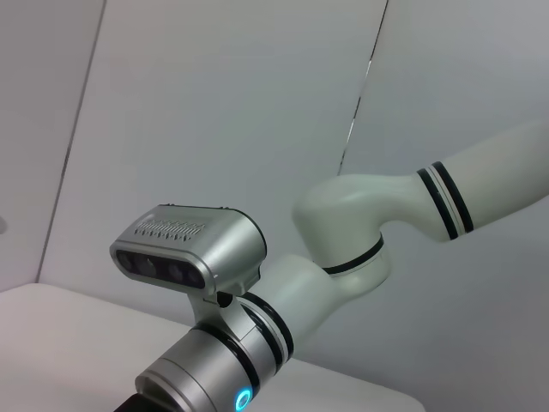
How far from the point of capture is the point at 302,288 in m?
0.394

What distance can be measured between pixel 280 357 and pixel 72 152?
1.733 ft

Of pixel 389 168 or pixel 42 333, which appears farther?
pixel 389 168

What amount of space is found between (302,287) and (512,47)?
0.501 m

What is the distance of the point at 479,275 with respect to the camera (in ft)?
2.371

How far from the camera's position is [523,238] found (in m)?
0.712

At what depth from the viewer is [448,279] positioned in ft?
2.392

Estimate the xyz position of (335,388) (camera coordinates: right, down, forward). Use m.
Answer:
(0.087, 0.232, 0.680)

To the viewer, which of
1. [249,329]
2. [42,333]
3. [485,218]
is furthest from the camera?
[42,333]

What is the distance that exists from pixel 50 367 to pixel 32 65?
1.156 ft

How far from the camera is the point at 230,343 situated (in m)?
0.351

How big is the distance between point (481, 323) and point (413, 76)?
0.352 m

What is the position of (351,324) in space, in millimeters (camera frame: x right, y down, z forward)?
(118, 166, 750)

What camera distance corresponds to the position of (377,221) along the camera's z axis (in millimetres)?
421

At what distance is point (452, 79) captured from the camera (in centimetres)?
71.2

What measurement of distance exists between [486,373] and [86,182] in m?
0.630

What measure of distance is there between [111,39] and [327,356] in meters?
0.551

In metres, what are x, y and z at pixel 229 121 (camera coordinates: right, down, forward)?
(-0.057, -0.128, 0.757)

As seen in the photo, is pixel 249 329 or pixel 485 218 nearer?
pixel 249 329

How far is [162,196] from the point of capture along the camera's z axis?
0.769 metres

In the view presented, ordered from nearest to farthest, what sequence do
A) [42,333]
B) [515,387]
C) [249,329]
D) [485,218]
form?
[249,329] → [485,218] → [42,333] → [515,387]

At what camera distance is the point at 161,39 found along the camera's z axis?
2.471 ft

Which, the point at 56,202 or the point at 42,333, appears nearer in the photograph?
the point at 42,333
